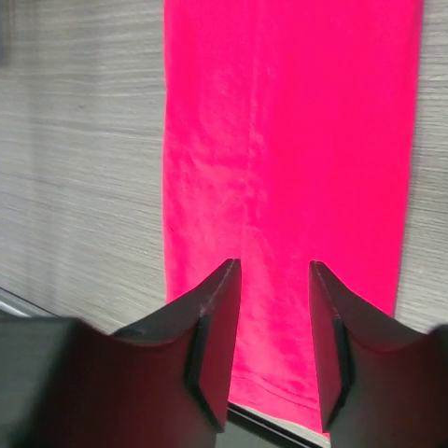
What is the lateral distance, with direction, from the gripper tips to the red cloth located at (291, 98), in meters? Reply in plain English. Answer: The lateral move that lines the hand up with the red cloth located at (291, 98) is 0.010 m to the right.
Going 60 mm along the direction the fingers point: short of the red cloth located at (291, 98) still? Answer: yes
